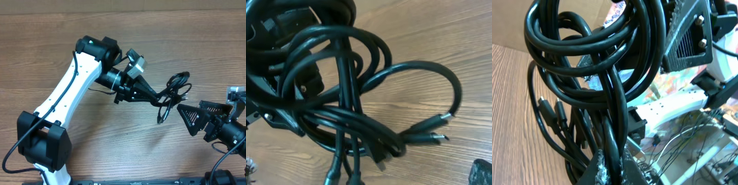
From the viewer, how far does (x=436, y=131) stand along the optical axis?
437 mm

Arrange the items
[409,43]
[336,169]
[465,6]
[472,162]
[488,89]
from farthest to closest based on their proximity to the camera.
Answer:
[409,43] > [465,6] > [488,89] > [472,162] > [336,169]

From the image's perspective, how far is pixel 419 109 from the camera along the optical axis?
1.591 ft

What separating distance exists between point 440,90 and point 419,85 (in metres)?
0.053

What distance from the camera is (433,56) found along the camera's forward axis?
531 mm

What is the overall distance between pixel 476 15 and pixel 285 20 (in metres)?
0.432

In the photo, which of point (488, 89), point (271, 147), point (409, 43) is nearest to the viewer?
point (488, 89)

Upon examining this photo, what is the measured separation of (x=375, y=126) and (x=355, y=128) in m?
0.012

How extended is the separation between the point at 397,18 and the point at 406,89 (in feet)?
0.894

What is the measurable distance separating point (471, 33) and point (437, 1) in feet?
0.562

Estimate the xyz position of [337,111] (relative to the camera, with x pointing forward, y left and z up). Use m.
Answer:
(0.133, 0.018, -0.011)

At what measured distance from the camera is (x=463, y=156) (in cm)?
38.7

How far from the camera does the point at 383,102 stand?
0.561 meters

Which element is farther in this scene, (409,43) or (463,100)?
(409,43)

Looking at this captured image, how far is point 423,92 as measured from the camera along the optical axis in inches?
19.70

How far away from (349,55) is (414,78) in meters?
0.431

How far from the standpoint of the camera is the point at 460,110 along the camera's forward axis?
0.428 m

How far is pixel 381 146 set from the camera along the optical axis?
0.473 ft

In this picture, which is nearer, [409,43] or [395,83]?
[395,83]

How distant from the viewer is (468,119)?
1.346ft

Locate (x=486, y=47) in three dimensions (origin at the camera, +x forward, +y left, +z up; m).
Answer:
(0.456, -0.239, 0.092)

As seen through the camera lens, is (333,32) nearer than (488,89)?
Yes

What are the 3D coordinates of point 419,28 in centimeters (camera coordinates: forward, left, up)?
(60.7, -13.8, 17.5)
